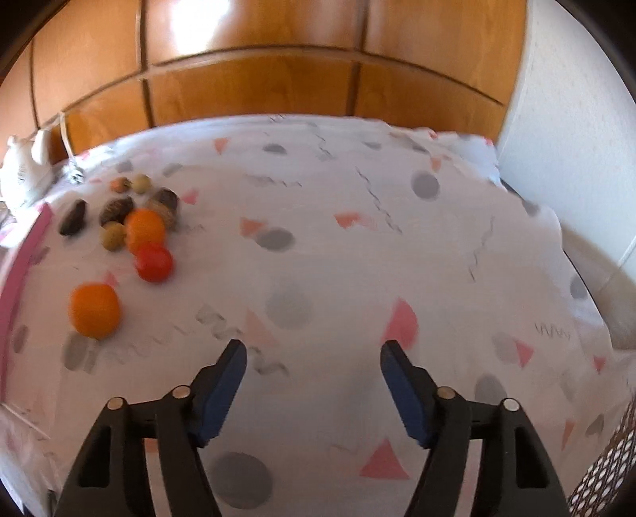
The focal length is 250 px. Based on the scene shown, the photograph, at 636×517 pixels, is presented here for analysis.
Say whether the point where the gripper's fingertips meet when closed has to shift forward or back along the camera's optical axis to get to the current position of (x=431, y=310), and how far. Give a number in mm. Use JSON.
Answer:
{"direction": "forward", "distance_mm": 28}

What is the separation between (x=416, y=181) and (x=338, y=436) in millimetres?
236

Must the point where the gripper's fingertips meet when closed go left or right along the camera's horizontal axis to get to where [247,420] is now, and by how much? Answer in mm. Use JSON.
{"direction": "left", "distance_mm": 34}

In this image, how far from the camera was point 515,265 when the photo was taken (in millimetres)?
188

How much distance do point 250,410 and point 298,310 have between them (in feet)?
0.224

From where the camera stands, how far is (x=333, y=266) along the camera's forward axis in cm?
17.9

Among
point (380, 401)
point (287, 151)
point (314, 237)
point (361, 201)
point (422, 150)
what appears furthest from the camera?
point (422, 150)

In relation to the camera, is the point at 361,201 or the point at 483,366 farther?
the point at 361,201

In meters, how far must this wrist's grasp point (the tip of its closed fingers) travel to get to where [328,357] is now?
0.012

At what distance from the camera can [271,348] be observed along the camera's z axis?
0.134 meters

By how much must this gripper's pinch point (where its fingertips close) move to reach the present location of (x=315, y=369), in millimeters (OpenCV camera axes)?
(0, 14, -2)

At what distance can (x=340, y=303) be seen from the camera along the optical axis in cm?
15.7

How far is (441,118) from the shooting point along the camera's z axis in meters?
0.376

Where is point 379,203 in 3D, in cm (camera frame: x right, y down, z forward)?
(6.7, -7.5, 23.2)

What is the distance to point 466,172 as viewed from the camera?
0.312 meters

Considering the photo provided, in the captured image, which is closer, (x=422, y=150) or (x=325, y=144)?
(x=325, y=144)

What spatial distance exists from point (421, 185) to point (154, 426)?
0.902ft

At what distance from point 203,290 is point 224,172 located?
17.4 centimetres

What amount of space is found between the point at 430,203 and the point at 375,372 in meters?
0.178

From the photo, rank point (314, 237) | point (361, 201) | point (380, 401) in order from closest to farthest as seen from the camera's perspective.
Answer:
point (380, 401), point (314, 237), point (361, 201)

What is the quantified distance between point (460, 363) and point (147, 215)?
0.827 feet

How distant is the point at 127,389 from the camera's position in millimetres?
103

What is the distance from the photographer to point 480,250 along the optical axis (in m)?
0.197

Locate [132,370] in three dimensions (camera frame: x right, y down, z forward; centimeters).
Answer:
(-11.1, 5.7, 11.2)

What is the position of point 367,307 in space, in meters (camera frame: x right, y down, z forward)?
(0.036, 0.019, 0.156)

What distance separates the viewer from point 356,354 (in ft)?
0.442

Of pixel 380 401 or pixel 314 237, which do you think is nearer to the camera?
pixel 380 401
